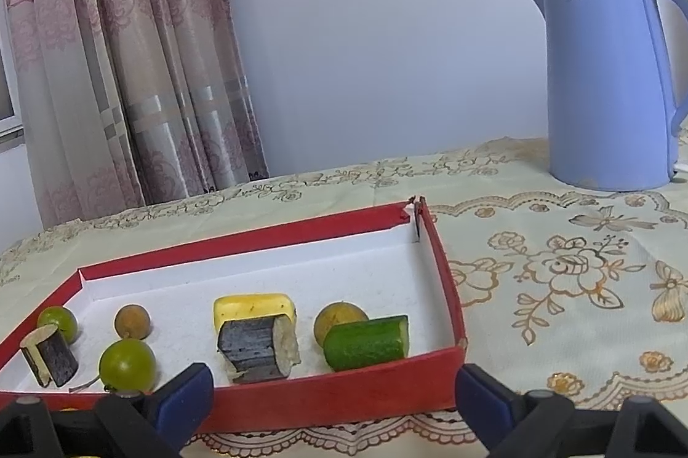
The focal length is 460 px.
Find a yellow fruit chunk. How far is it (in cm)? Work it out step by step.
Position in the image: (240, 305)
Opposite edges: (212, 315), (293, 306)
Apparent size = sqrt((293 - 212)^2 + (315 - 306)^2) = 81 px
Physical size ≈ 4.9 cm
Depth = focal length * physical size / apparent size = 460 * 4.9 / 81 = 27.8 cm
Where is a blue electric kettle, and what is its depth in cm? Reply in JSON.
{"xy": [616, 117], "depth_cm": 37.3}
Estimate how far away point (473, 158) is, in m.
0.576
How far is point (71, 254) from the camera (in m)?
0.550
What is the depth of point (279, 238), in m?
0.360
